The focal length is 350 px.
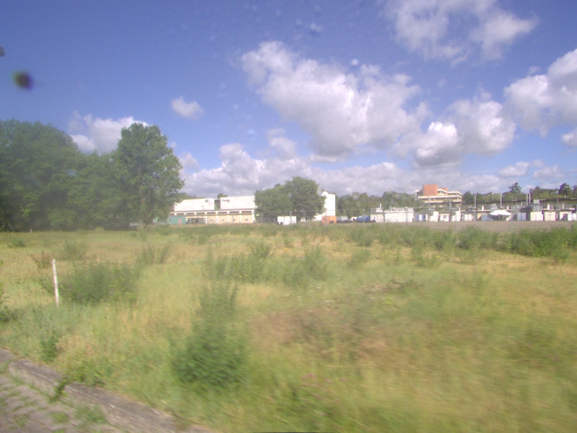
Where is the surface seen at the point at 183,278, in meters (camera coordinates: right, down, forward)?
(-2.47, 1.40, 8.30)

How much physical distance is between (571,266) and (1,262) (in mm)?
18626

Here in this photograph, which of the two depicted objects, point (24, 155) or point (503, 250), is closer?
point (503, 250)

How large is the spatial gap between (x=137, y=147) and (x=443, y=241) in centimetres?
3177

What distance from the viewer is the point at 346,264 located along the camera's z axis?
9.91 metres

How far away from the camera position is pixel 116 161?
133ft

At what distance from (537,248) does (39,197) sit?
49592 mm

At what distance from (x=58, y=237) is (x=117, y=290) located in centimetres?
2840

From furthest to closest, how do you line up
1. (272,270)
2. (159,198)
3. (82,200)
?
(82,200) > (159,198) > (272,270)

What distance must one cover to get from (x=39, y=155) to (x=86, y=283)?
1832 inches

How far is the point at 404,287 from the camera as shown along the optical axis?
719cm

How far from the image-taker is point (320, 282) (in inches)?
303

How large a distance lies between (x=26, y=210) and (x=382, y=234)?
4280 centimetres

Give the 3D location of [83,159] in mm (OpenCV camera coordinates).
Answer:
(-25010, -6679, 43478)

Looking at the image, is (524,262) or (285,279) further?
(524,262)

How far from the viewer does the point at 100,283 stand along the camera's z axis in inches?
228

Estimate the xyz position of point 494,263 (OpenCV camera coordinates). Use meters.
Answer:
(6.06, 1.34, 10.34)

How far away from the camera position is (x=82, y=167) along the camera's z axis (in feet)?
147

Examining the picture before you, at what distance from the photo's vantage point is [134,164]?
1424 inches

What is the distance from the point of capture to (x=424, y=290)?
6894 mm

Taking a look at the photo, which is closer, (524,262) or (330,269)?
(330,269)

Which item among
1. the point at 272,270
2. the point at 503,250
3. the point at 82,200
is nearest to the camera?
the point at 272,270

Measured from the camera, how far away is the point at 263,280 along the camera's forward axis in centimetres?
785
